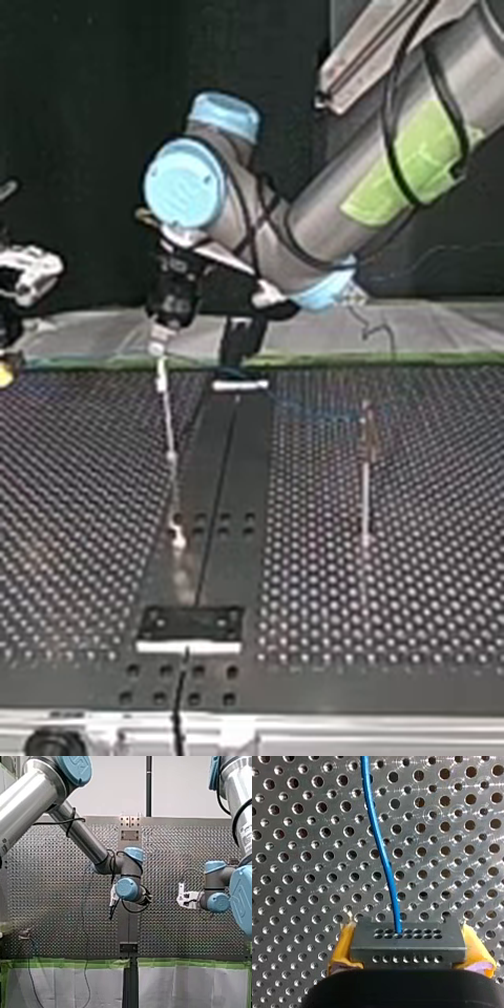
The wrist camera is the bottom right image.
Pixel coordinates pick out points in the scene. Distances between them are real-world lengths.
Prompt: Distance from the point at [376, 857] to the point at [453, 802]?
Response: 0.079 metres

Prompt: How far does the camera sit from the point at [345, 884]?
Response: 0.286 metres

Prompt: Where along the depth axis is the point at [453, 802], counting from the camera?
Response: 0.250 metres

Prompt: Tell me the distance from the viewpoint to the point at [376, 857].
Response: 0.276 metres

